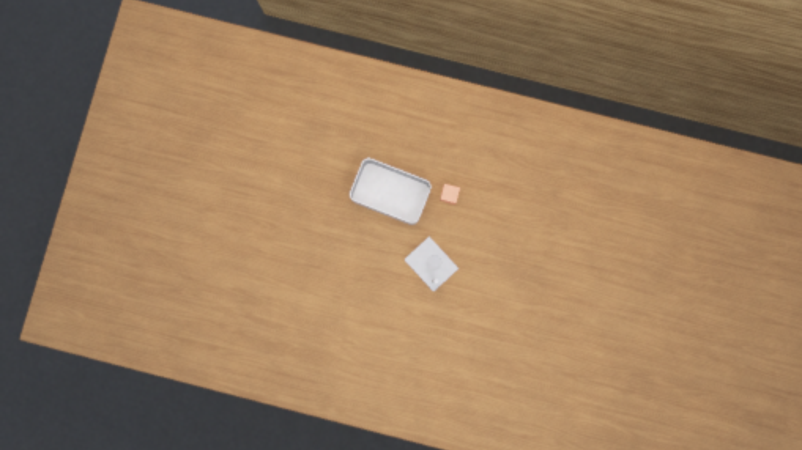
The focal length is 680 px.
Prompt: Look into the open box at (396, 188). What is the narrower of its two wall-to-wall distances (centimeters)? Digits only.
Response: 7.1

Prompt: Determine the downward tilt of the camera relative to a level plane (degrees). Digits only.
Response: 86

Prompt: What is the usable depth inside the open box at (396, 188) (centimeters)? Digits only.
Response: 3.9

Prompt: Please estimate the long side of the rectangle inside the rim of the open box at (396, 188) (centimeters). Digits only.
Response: 11.5

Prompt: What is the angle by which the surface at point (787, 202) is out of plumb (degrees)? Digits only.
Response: 90

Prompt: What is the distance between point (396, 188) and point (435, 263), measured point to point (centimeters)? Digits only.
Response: 14.2

